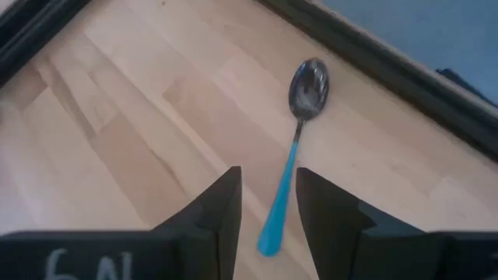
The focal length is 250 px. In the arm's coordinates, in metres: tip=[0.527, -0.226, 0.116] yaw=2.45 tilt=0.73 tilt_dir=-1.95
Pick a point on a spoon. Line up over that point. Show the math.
Spoon: at (295, 148)
Spot straight below the gripper: (294, 203)
Gap right in the image: about 0.005 m
Gap up in the image: about 0.048 m
Image right, in the arm's axes = (cos(yaw), sin(yaw)) = (cos(2.45), sin(2.45)) = (-0.770, 0.638)
Image up, in the arm's axes = (-sin(yaw), cos(yaw)) = (-0.638, -0.770)
Move = gap right * image right + gap up * image up = 0.005 * (-0.770, 0.638) + 0.048 * (-0.638, -0.770) = (-0.034, -0.034) m
Target = tip + move = (0.527, -0.226) + (-0.034, -0.034) = (0.493, -0.260) m
Distance to move = sqrt((-0.034)^2 + (-0.034)^2) = 0.048 m
Lined up before moving (within 0.02 m)? 0.048 >= 0.02, so no
